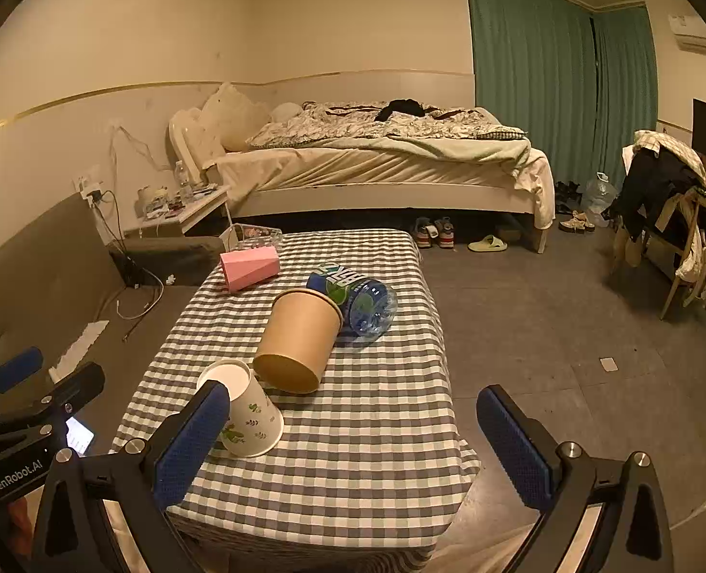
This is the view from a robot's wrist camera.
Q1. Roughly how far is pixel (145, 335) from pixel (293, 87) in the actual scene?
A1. Best guess: 107.3 in.

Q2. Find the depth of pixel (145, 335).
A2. Estimated at 27.7 in.

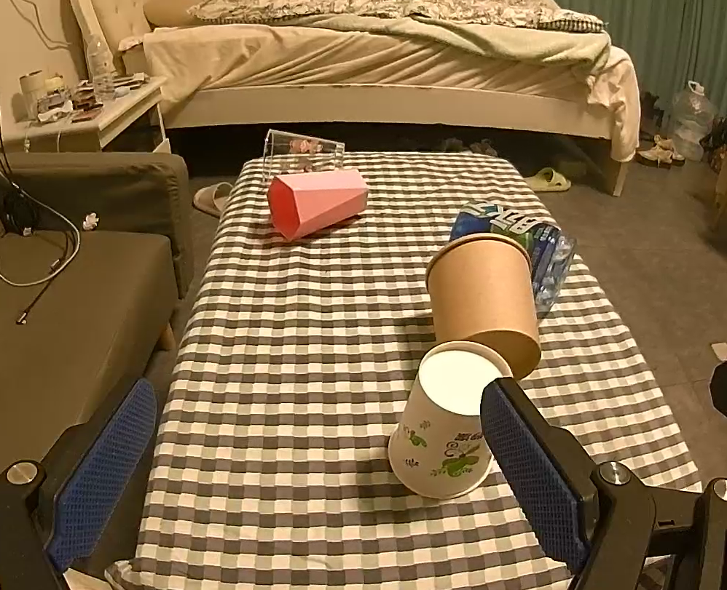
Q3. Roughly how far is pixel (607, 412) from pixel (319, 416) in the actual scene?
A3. Best guess: 8.7 in.

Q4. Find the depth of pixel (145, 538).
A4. Estimated at 8.6 in.

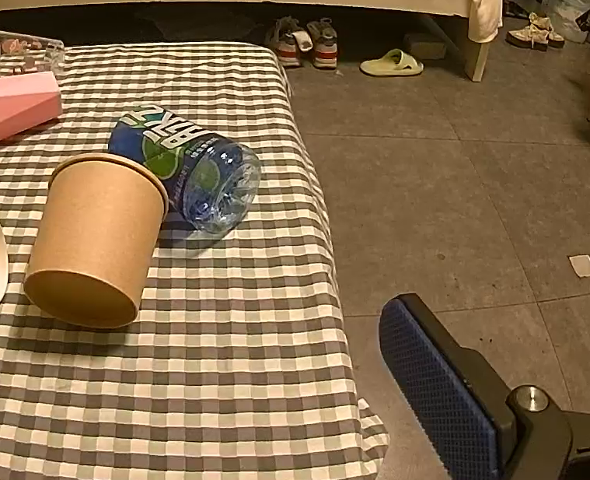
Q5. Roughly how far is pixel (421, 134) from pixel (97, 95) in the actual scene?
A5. Best guess: 43.9 in.

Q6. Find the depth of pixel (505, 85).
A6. Estimated at 67.0 in.

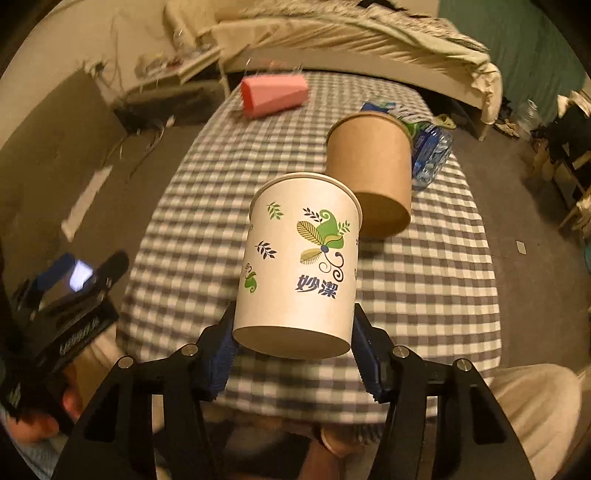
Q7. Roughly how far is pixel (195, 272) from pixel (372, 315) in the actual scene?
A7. Best guess: 6.3 in.

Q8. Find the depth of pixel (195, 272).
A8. Estimated at 7.7 in.

